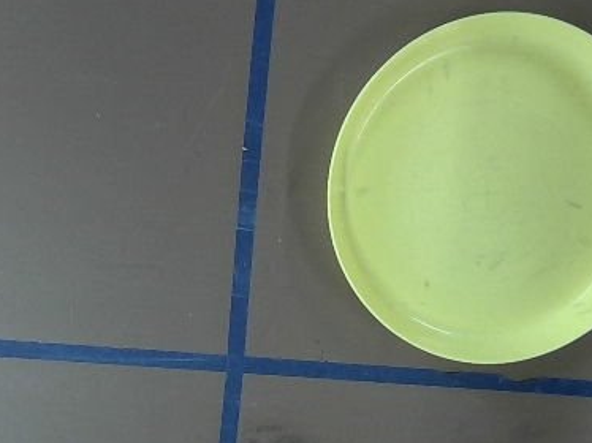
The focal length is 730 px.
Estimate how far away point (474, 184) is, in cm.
39.8
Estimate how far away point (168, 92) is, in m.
0.386
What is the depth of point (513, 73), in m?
0.388
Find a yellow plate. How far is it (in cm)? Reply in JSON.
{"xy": [499, 179], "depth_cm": 39.9}
